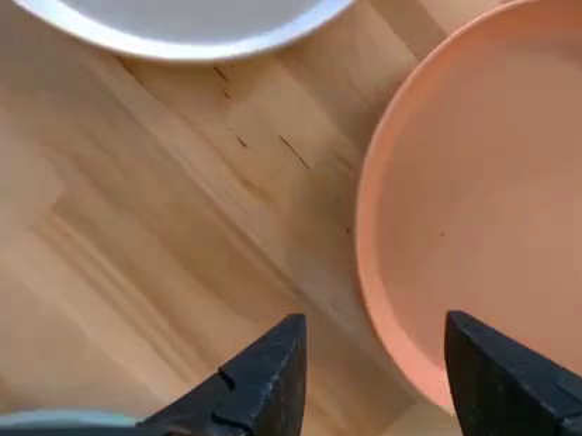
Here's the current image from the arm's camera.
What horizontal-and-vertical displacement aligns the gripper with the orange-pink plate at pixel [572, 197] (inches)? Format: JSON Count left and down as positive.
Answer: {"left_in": -4.0, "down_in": -0.2}
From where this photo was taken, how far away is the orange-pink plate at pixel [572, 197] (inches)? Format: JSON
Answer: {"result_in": 8.3}
